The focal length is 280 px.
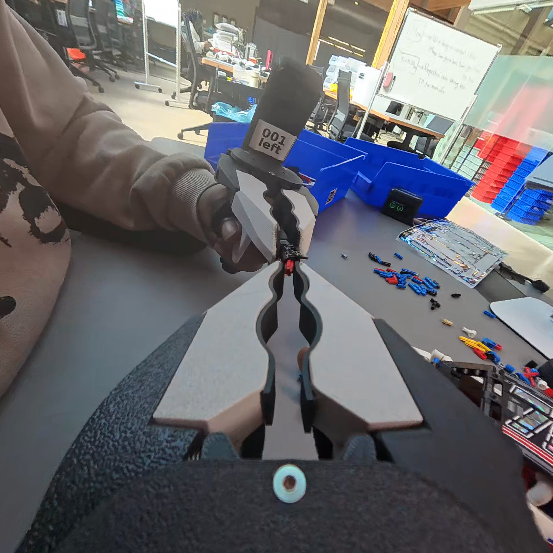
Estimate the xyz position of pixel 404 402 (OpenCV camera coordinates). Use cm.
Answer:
(3.1, 3.1, 6.5)

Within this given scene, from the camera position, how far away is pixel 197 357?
8.0cm

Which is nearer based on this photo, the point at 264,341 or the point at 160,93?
the point at 264,341

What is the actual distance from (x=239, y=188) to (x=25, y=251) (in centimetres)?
17.7

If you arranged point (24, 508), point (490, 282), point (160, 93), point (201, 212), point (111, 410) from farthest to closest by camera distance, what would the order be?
point (160, 93) > point (490, 282) > point (201, 212) > point (24, 508) > point (111, 410)

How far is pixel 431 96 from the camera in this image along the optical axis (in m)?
2.66

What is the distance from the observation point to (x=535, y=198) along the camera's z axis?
3.88 meters

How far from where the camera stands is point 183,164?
317 mm

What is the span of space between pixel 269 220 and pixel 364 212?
0.49 metres

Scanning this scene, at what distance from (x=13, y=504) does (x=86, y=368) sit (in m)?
0.08

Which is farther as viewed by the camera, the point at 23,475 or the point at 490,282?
the point at 490,282

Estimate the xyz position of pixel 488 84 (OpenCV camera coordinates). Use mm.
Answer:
(3446, -3090, 4444)

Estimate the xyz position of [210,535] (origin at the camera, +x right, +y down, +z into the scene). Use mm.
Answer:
(-10, 41, 42)

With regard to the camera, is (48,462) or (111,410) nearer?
(111,410)

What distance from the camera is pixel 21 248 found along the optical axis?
0.748 feet

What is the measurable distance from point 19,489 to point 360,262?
415mm

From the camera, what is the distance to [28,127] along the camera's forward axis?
0.28 metres

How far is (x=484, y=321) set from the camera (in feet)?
1.24

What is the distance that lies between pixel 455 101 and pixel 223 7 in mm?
4888

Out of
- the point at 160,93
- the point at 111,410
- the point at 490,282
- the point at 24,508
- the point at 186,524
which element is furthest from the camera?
the point at 160,93

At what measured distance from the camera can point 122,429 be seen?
6.2cm

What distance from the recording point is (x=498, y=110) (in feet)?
14.02

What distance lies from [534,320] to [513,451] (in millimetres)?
368
